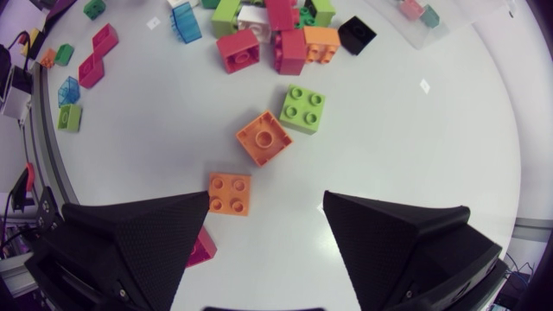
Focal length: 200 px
The orange brick at x=230, y=193 lies at a distance from the light green brick at x=301, y=109 of about 85 millimetres.
Edge to edge, the light green brick at x=301, y=109 spans 32 millimetres.
